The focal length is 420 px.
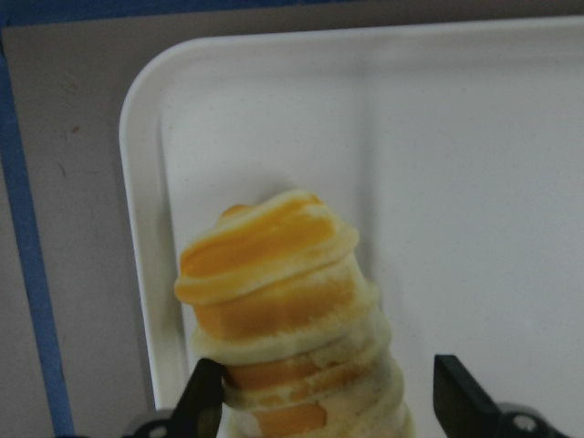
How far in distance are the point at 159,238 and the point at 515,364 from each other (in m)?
0.15

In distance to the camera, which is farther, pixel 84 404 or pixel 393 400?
pixel 84 404

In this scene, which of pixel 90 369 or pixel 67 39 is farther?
pixel 90 369

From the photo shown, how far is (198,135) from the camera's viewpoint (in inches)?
6.32

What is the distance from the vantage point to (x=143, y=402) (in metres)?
0.19

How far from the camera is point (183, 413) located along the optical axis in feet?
0.38

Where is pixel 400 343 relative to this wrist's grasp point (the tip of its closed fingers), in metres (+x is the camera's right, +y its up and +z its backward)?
(0.032, 0.007, -0.015)

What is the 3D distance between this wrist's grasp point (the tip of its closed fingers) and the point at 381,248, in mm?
52

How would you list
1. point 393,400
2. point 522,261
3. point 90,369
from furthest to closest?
point 90,369 > point 522,261 > point 393,400

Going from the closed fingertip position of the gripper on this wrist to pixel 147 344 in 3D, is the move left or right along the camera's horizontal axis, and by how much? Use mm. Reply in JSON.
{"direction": "left", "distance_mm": 72}

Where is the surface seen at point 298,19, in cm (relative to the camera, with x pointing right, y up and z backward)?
(0.2, 7.2, -15.1)

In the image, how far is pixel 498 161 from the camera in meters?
0.16

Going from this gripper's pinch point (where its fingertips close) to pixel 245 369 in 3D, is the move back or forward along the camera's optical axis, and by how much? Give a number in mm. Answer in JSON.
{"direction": "back", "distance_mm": 26}

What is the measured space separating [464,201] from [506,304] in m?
0.05

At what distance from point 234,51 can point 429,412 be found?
0.17 metres

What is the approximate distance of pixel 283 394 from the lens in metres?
0.13

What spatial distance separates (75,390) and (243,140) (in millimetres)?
140

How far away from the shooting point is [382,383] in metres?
0.14

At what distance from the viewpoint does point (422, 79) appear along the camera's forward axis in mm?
151

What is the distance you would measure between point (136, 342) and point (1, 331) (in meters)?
0.06

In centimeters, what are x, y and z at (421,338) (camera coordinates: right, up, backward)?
(5.3, -4.9, -17.4)

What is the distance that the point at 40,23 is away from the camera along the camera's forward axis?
0.16 m

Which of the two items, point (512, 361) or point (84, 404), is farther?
point (84, 404)

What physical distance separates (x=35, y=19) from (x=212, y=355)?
0.14 metres

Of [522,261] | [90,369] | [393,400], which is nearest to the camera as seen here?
[393,400]

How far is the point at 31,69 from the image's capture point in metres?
0.16

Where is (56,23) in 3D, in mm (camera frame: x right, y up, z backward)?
(-88, 73, -156)
